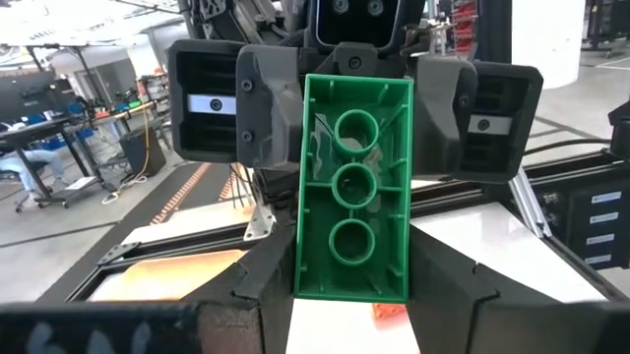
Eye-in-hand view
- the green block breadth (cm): 3.2
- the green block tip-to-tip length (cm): 6.5
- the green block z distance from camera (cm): 10.0
